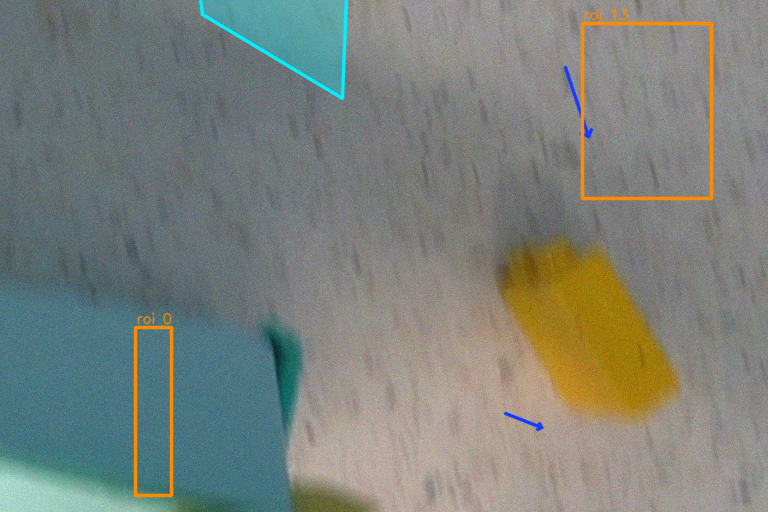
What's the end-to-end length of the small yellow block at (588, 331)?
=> 4.5 cm
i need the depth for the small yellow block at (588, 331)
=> 19.6 cm
